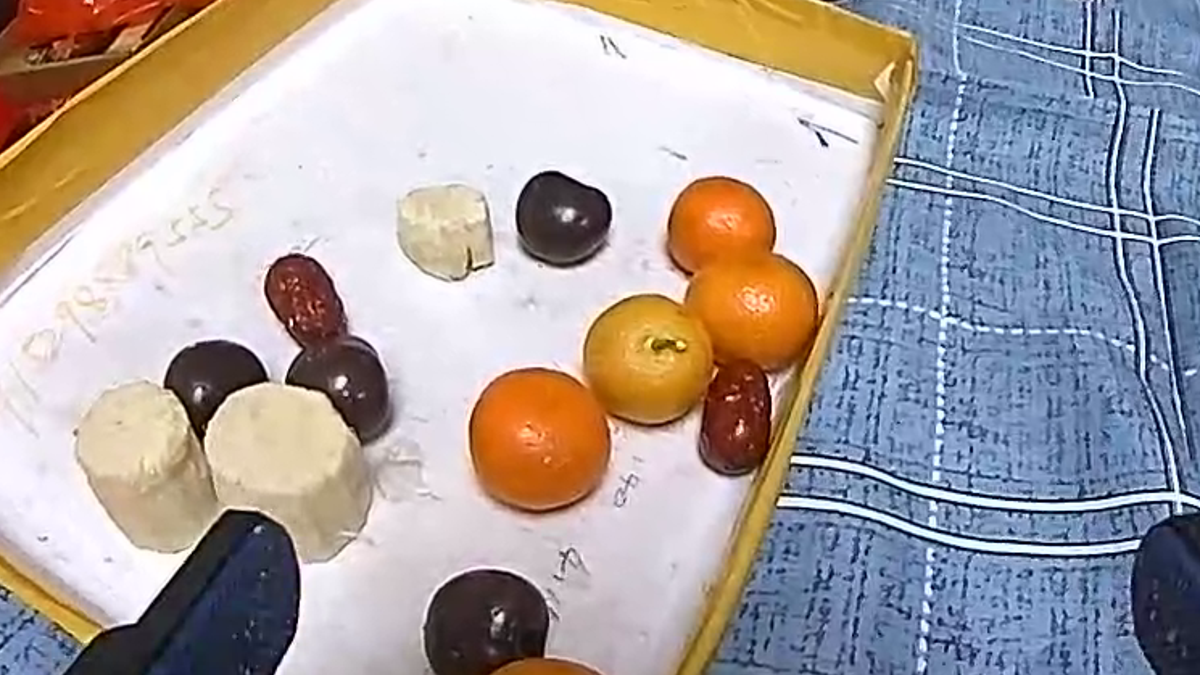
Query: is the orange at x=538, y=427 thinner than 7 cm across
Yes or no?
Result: yes
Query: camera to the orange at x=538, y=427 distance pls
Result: 22.6 cm
